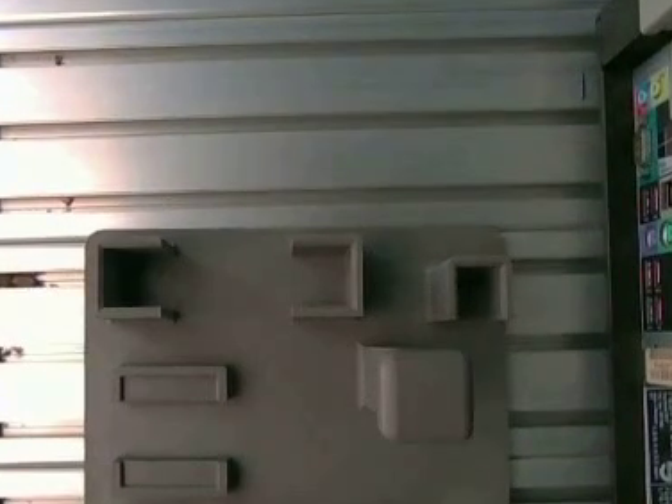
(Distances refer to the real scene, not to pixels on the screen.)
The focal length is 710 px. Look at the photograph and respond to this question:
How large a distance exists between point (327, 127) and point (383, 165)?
35 millimetres

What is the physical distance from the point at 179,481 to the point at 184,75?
212 mm

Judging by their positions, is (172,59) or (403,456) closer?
(403,456)

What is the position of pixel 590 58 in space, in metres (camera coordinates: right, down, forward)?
(0.133, -0.101, 0.394)

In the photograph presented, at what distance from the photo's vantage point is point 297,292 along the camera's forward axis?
363mm

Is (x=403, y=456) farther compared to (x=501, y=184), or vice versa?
(x=501, y=184)

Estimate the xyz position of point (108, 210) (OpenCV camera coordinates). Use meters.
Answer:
(-0.121, -0.022, 0.370)

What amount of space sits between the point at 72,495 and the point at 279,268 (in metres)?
0.16

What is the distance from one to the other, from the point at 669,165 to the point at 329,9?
18.6 cm

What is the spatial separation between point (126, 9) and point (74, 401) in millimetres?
211

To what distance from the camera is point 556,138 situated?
388 millimetres

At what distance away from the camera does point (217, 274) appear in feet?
1.19

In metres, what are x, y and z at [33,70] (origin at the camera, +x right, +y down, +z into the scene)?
(-0.163, -0.098, 0.375)

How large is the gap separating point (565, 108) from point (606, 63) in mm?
30

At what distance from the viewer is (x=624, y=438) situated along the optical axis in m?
0.36

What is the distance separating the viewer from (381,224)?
377 millimetres

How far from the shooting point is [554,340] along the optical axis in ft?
1.24

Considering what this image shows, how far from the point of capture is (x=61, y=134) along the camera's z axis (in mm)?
375

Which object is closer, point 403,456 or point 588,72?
point 403,456

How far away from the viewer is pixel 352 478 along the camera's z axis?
355 mm

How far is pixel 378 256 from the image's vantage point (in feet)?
1.22
